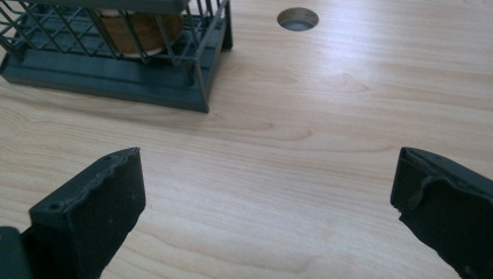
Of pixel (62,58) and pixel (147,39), pixel (62,58) is lower.
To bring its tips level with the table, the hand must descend 8.2 cm.
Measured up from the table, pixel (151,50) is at 5.4 cm.
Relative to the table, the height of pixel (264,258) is 0.0 cm.
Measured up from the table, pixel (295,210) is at 0.0 cm.
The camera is 18.1 cm above the table.
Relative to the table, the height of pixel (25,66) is 1.6 cm.
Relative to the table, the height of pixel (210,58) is 2.9 cm.
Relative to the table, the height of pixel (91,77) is 1.6 cm.
